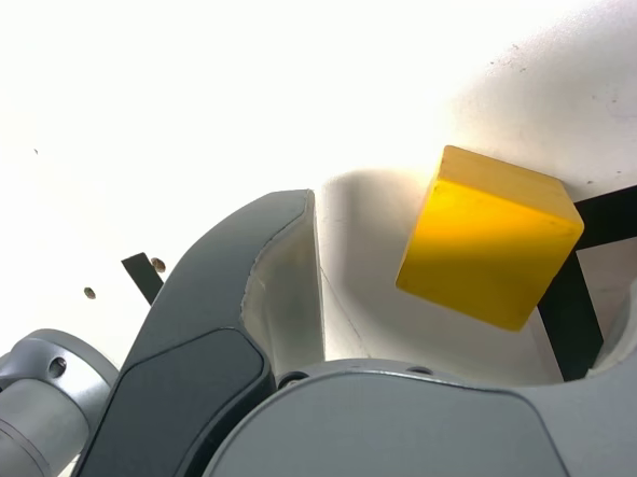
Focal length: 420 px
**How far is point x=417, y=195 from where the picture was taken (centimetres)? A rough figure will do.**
16

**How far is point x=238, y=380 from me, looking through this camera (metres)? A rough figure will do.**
0.07

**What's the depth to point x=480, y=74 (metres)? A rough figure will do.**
0.14

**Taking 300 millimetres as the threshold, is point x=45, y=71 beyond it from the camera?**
No

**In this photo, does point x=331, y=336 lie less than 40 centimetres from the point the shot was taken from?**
Yes

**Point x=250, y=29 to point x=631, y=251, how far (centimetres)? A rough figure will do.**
16

